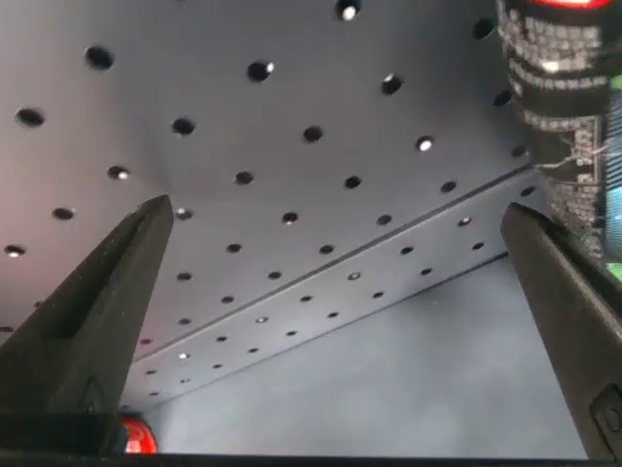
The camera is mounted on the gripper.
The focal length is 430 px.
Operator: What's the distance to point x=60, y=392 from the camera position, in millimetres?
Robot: Approx. 68 mm.
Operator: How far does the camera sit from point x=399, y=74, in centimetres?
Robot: Approx. 11.1 cm.
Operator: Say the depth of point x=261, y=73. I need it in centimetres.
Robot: Approx. 10.3 cm.
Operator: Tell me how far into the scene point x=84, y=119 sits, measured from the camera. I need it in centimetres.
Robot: Approx. 10.3 cm.
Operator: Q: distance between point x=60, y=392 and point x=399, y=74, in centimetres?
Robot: Approx. 10.3 cm.
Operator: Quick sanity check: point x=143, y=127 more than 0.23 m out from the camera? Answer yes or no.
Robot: No.
